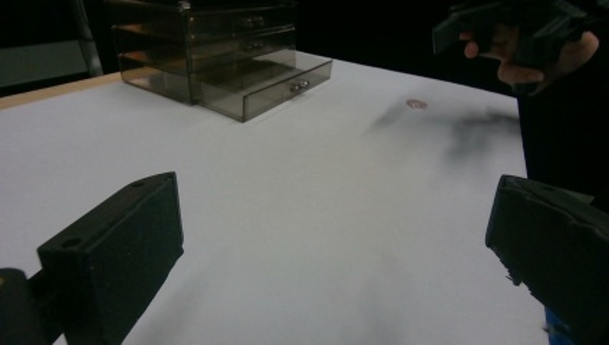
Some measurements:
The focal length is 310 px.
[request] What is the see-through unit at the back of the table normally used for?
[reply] It is used for storing and organizing small items.
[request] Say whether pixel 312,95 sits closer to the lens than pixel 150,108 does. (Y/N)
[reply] N
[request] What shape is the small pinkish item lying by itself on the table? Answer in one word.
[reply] Round
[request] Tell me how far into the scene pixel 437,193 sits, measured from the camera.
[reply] 26.5cm
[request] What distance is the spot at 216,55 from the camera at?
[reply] 38.2cm
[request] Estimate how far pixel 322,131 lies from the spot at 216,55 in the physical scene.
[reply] 16.6cm
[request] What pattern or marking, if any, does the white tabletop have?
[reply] None, it's plain white
